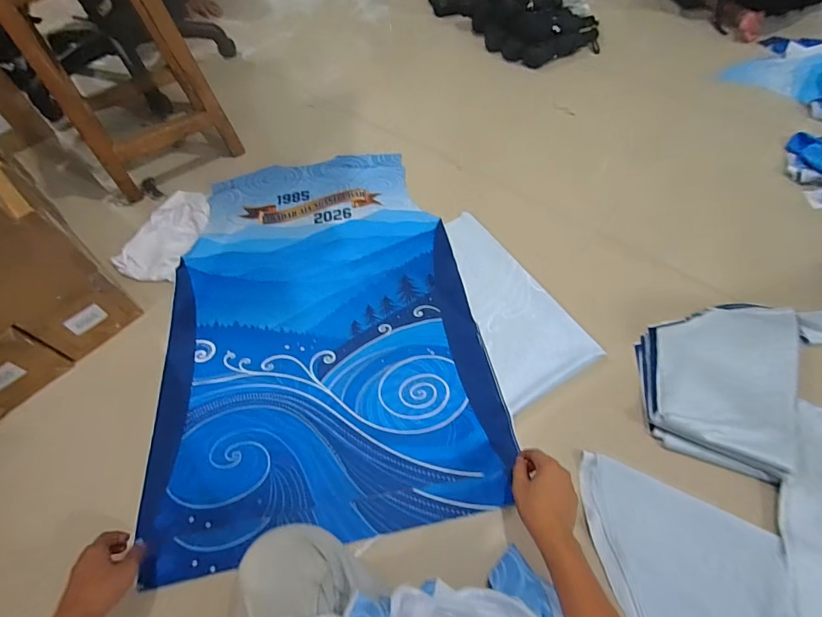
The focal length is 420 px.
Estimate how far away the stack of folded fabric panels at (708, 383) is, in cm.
69.0
